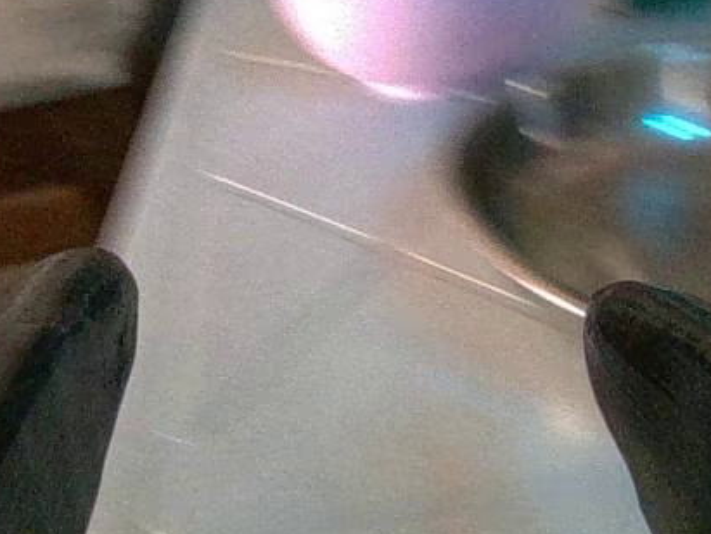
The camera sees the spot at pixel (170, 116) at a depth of 35.5 cm.
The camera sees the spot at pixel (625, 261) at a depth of 19.8 cm.
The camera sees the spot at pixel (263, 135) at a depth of 31.3 cm.
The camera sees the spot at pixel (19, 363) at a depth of 6.8 cm.
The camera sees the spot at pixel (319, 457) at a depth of 15.8 cm.
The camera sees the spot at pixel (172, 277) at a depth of 22.8 cm.
